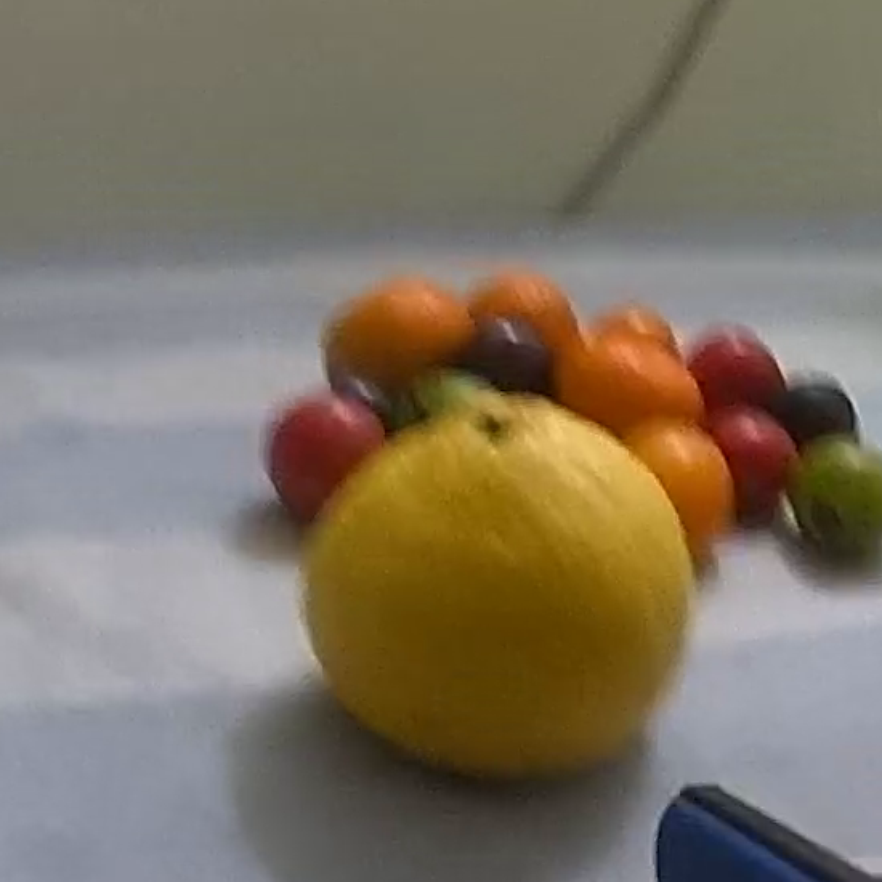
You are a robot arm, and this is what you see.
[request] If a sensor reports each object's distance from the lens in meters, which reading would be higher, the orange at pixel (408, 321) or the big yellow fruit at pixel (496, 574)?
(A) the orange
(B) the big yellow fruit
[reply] (A) the orange
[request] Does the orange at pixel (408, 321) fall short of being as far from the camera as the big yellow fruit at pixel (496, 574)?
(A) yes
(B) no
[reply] (B) no
